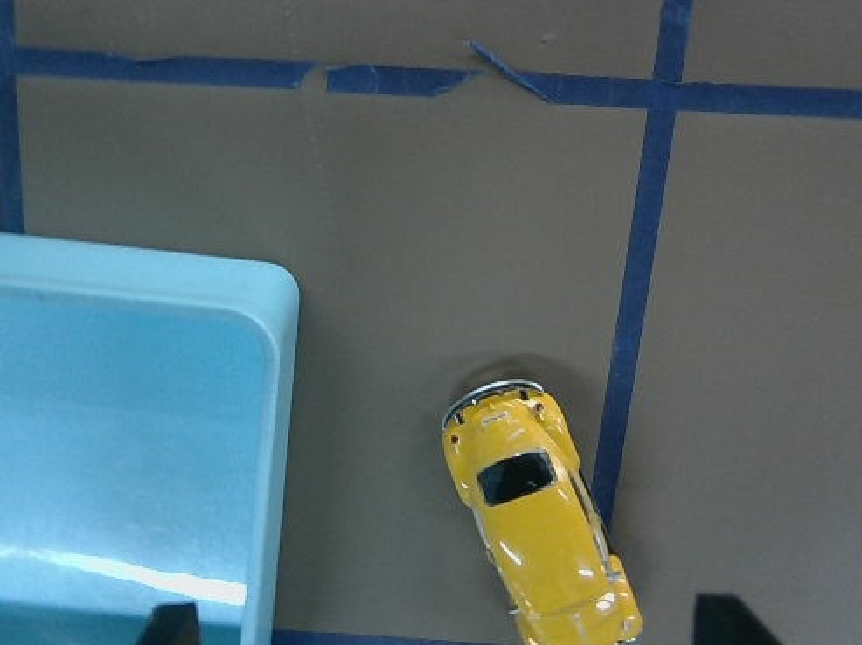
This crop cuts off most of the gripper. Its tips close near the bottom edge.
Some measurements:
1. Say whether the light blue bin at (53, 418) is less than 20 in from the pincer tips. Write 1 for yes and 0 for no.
1
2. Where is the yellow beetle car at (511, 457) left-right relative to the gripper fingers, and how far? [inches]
right: 1.3 in
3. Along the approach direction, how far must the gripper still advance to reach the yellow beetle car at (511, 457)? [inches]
5.2 in
